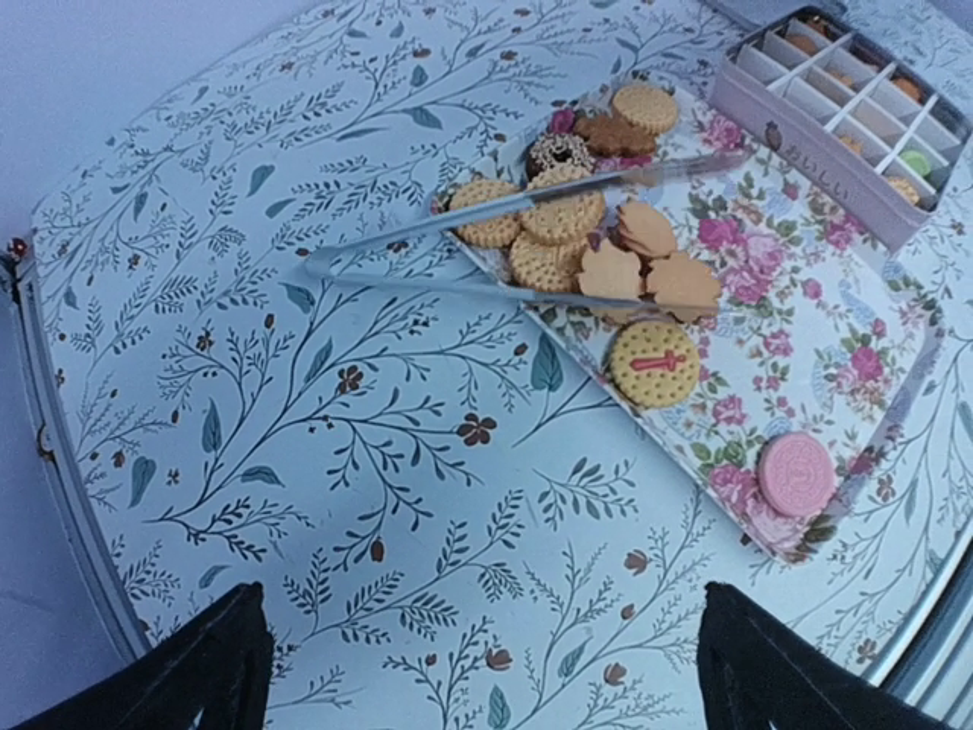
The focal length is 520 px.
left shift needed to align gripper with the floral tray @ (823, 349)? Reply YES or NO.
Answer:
NO.
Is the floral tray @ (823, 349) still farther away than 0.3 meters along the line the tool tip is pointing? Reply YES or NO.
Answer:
NO.
